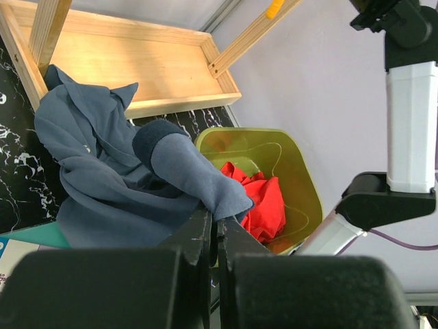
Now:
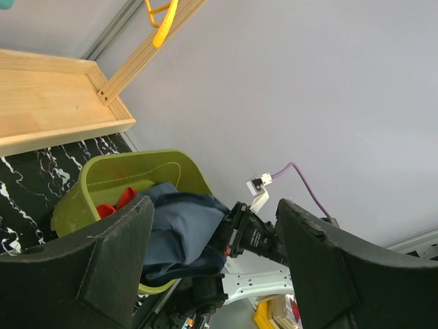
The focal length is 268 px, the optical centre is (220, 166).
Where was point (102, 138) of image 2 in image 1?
[209, 110]
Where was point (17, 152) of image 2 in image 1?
[142, 116]
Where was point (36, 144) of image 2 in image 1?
[157, 111]
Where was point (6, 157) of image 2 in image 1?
[133, 119]
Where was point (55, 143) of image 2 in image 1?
[171, 111]
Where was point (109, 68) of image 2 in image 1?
[222, 41]
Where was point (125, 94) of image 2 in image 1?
[234, 68]
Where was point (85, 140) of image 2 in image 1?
[195, 111]
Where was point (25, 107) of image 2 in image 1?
[150, 76]
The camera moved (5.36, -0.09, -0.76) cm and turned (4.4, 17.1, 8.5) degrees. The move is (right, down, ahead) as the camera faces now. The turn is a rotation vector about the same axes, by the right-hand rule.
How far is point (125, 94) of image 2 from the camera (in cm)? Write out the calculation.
Same point in image 1: (234, 68)
Lens distortion: small
Corrected for the turn = (234, 68) rotated by (-4.4, -17.1, -8.5) degrees = (140, 93)
Disparity in x = 140 - 125 = 15 px
Pixels from centre = 140 - 220 = -80 px
Depth = (focal length * move right - pixels from centre * move ahead) / disparity = (268 * 5.36 - (-80) * (-0.76)) / 15 = (1436.48 - 60.8) / 15 = 1375.68 / 15 = 91.7 cm
